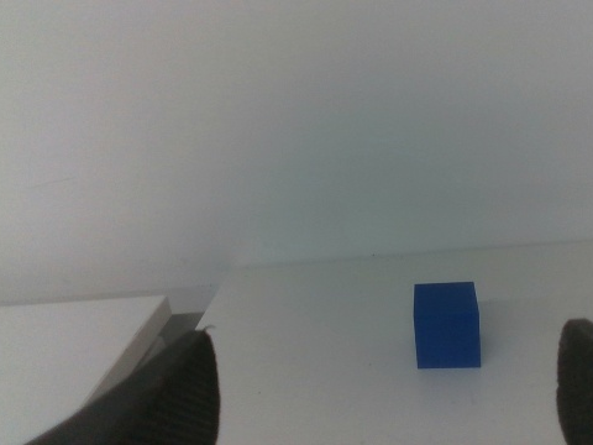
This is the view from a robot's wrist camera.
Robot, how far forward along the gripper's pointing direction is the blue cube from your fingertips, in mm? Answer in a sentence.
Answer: Measured along the approach axis, the fingertips are short of the blue cube by 293 mm.
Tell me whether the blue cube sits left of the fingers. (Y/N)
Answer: N
